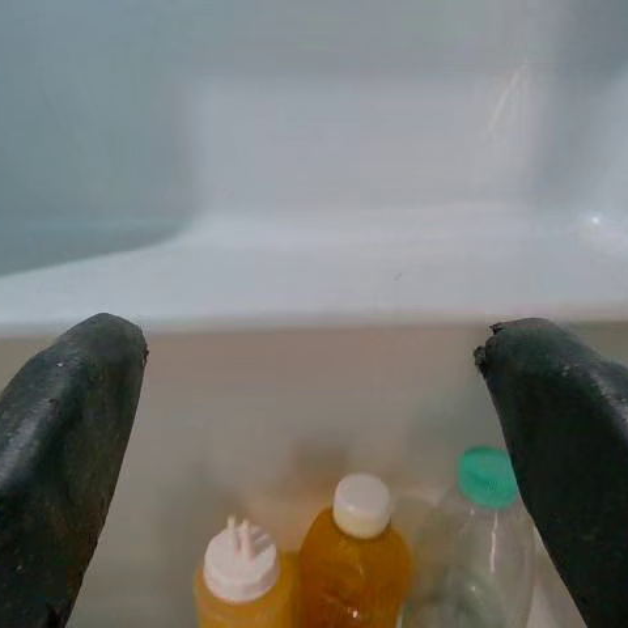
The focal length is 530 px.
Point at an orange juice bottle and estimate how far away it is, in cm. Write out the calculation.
Position in the image: (356, 563)
Edge pixels: (301, 551), (408, 551)
Size in the image = 408 - 301 = 107 px
True size ≈ 5.4 cm
Depth = focal length · true size / size in the image = 530 · 5.4 / 107 = 26.7 cm
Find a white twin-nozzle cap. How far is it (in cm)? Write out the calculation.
Position in the image: (242, 556)
Edge pixels: (215, 596), (266, 534)
Size in the image = √((266 - 215)² + (596 - 534)²) = 80 px
True size ≈ 3.8 cm
Depth = focal length · true size / size in the image = 530 · 3.8 / 80 = 25.2 cm
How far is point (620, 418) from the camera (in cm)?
6.5
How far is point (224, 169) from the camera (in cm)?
19.0
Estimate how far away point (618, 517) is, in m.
0.066
